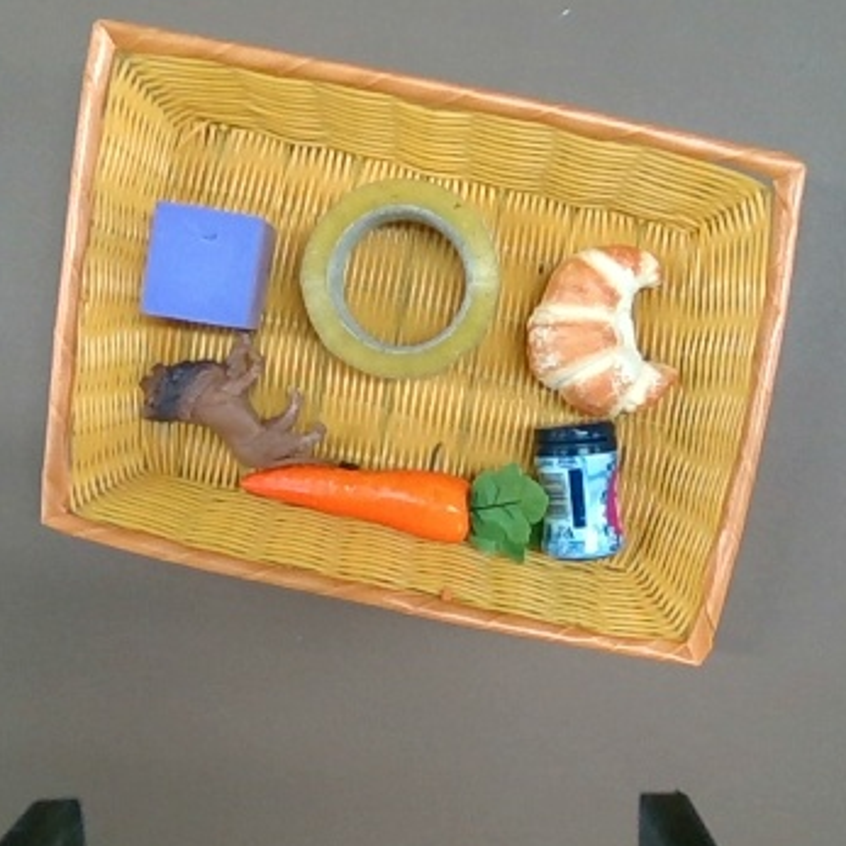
Q: Which way do you tap the carrot at pixel 369,498, right or left in this view, to open the gap between it and the small can at pixel 581,488?
A: Left
Q: If this photo were flipped left-to-right, would the carrot at pixel 369,498 be to the right or left of the small can at pixel 581,488?
A: Right
